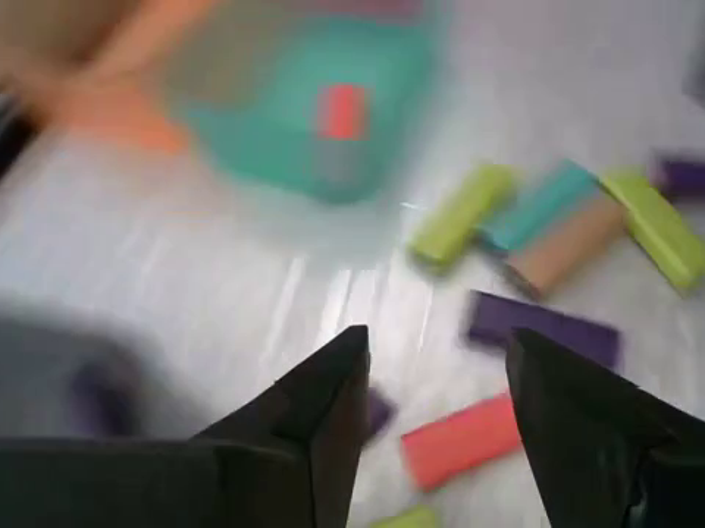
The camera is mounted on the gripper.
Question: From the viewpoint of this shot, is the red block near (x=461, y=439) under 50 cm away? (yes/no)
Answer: Yes

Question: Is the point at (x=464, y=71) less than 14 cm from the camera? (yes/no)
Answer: No

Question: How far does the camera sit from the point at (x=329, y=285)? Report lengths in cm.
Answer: About 26.7 cm

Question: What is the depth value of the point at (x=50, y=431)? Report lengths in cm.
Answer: About 24.4 cm

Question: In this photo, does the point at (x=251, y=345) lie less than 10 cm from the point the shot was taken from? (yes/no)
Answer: No

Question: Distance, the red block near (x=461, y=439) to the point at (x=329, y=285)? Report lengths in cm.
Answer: About 10.8 cm

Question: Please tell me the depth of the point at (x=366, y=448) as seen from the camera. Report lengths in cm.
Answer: About 22.5 cm

